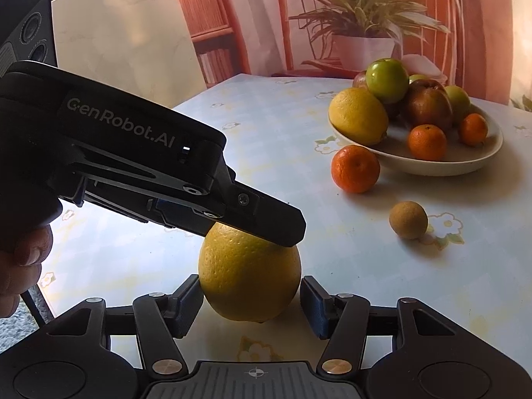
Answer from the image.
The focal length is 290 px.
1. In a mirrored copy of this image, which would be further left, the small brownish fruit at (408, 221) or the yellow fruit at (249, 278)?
the small brownish fruit
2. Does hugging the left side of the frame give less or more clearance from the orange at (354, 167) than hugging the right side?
more
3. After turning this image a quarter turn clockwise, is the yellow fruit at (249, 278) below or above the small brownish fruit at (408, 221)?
above
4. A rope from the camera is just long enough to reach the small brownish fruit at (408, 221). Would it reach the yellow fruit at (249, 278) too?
yes
